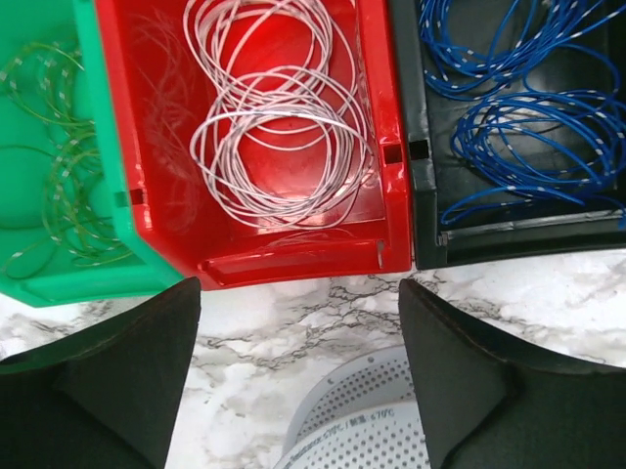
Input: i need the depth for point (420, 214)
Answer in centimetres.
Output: It's about 15.5 centimetres away.
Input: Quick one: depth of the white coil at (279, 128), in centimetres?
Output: Approximately 22.6 centimetres.
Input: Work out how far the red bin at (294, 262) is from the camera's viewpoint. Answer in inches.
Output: Its depth is about 7.6 inches.
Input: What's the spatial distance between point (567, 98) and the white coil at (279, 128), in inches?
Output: I get 6.0 inches.
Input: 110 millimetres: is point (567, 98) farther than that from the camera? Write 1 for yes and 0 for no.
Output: 1
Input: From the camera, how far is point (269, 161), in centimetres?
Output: Roughly 22.9 centimetres.
